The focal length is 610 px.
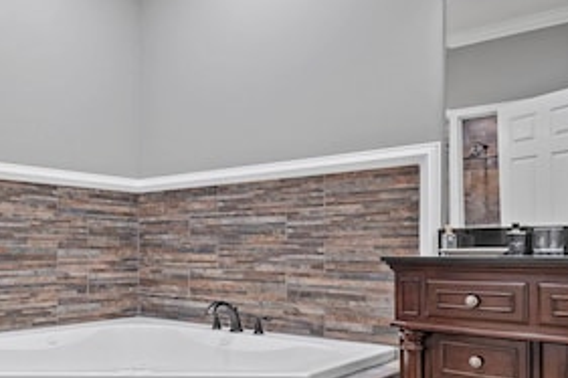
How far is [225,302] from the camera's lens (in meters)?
3.15

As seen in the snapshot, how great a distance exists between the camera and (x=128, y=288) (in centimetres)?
348

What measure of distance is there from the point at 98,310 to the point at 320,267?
1.28 metres

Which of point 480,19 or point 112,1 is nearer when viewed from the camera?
point 480,19

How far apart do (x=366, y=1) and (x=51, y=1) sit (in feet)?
5.31

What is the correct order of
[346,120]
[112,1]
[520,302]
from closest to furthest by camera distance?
[520,302]
[346,120]
[112,1]

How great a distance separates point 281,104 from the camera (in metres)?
3.20

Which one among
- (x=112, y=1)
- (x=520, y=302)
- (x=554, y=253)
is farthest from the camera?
(x=112, y=1)

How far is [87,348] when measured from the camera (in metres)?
2.89

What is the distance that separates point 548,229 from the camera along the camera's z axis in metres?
2.48

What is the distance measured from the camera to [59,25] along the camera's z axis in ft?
10.8

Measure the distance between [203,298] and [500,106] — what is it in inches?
65.2

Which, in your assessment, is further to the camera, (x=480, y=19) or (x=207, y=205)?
(x=207, y=205)

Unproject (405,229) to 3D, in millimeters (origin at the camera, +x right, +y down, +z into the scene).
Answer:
(483, 184, 2769)

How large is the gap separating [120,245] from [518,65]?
2.13 m

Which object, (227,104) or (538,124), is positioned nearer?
(538,124)

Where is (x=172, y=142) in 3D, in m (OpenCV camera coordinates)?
(-0.66, -0.27, 3.56)

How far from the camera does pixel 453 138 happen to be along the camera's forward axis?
8.92ft

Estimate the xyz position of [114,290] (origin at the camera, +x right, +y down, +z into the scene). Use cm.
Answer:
(-98, 58, 339)

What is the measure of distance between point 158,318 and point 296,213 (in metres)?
1.07

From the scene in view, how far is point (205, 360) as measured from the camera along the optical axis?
9.44ft

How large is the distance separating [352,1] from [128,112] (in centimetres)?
141
